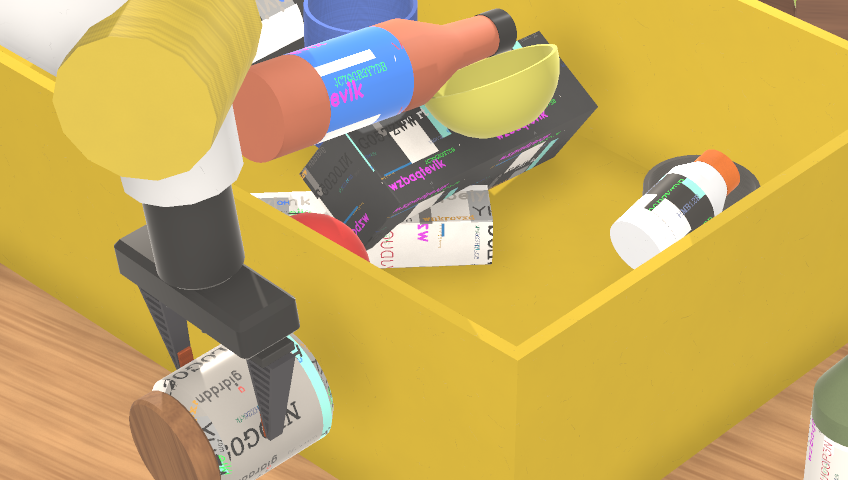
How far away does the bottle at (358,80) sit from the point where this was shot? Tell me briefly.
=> Somewhere near 1.74 meters.
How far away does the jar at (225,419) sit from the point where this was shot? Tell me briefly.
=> Somewhere near 1.56 meters.
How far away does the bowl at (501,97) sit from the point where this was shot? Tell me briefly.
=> Somewhere near 1.80 meters.
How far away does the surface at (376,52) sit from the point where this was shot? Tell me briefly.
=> Somewhere near 1.76 meters.
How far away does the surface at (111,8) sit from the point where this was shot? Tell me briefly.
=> Somewhere near 1.42 meters.
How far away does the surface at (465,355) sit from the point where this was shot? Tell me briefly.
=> Somewhere near 1.55 meters.
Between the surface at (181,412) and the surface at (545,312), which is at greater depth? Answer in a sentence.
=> The surface at (545,312) is further.
